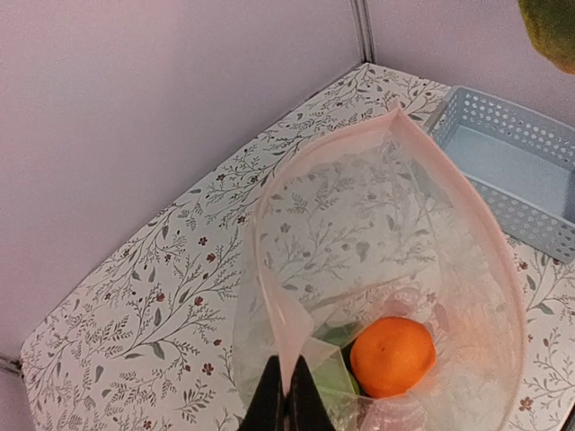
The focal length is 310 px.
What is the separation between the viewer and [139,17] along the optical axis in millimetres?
377

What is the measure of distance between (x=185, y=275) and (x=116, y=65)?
356mm

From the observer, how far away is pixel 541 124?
1.193 feet

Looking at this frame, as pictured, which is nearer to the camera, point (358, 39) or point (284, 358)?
point (284, 358)

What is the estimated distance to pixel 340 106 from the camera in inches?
24.70

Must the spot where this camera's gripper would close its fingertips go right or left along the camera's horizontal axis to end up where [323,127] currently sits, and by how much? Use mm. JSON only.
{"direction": "right", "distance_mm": 77}

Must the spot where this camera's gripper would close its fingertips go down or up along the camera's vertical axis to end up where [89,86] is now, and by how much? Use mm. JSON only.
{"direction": "up", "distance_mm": 247}

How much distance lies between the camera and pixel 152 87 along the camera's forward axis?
455 mm

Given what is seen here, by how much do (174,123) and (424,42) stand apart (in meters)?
0.590

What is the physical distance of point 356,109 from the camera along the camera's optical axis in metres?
0.605

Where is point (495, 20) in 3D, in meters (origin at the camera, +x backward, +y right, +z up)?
(-0.425, 0.417, 0.381)

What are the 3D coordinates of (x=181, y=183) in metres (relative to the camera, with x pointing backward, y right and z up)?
(-0.590, -0.207, 0.058)

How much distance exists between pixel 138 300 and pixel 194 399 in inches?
7.84

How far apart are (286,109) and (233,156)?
0.172m

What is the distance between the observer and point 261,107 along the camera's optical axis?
627mm

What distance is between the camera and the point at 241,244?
471 millimetres

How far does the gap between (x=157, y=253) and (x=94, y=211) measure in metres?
0.144

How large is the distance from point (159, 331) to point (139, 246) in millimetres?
187

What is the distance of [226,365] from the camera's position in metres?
0.358

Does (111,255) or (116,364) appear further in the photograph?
(111,255)

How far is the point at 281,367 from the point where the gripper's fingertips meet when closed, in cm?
1.7

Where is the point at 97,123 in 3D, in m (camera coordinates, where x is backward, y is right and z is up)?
(-0.421, -0.305, 0.144)

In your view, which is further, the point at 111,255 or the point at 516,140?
the point at 111,255

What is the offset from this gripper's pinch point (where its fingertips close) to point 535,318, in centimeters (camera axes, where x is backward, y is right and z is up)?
(-18.2, 30.9, -7.9)

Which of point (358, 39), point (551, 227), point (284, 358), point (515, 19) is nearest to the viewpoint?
point (284, 358)

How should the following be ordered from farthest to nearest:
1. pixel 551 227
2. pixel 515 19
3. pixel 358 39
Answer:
1. pixel 358 39
2. pixel 515 19
3. pixel 551 227

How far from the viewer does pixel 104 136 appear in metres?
0.440
